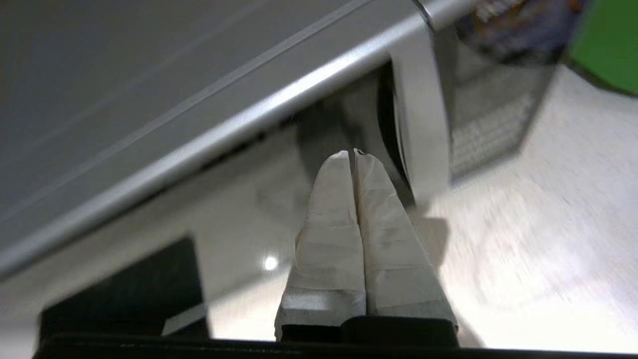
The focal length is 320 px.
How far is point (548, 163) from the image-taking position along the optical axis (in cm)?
34.7

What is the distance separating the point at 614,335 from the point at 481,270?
0.114m

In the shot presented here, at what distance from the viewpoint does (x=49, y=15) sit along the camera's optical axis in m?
0.292

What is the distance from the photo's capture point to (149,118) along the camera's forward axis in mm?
170

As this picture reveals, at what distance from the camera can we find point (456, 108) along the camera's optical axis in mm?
195

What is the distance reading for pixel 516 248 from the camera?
33.1 cm

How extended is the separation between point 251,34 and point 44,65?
209mm

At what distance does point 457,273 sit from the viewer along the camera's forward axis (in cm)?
34.2

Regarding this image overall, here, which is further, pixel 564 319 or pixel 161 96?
pixel 564 319

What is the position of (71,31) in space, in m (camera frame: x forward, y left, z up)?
(0.260, 0.205, 0.124)

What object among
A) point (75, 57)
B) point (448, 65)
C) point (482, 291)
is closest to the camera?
point (448, 65)

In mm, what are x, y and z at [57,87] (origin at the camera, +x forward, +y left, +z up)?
(230, 191, 69)

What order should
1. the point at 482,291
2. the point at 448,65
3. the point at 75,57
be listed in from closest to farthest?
the point at 448,65 < the point at 75,57 < the point at 482,291

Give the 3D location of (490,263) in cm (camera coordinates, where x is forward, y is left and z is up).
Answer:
(33.4, -17.9, -8.6)

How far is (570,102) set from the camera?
360 mm

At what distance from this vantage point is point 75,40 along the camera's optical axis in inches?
9.81

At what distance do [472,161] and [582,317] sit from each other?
0.182 metres

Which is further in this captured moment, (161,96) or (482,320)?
(482,320)

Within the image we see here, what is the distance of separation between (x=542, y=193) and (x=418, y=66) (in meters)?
0.274

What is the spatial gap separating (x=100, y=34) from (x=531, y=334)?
450 mm

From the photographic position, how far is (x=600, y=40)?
0.356 metres

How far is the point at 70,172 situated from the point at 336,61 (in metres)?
0.161

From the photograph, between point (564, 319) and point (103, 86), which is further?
point (564, 319)
